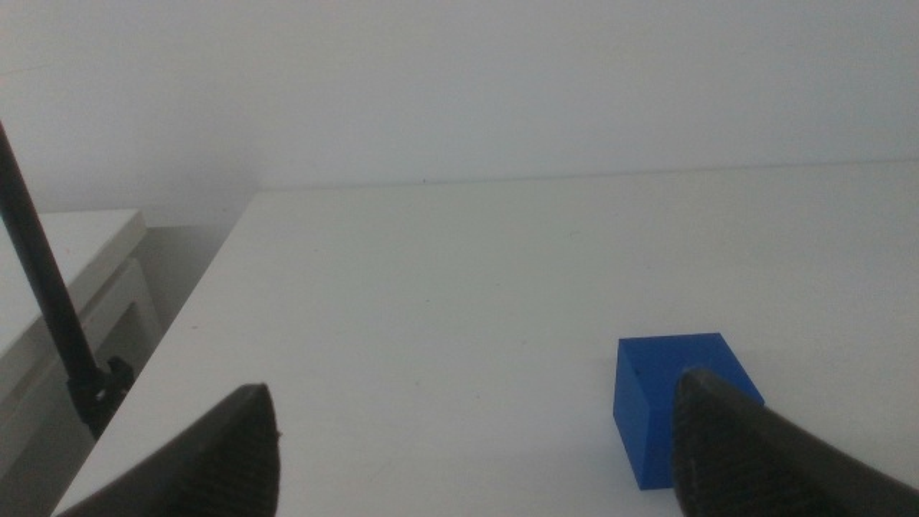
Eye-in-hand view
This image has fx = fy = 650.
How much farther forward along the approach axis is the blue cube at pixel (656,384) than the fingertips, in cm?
14.8 cm
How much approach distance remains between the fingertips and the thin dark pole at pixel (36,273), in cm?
30.1 cm
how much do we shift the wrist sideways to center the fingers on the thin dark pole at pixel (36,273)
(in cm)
28.3 cm to the left
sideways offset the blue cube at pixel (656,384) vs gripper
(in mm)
84 mm to the right
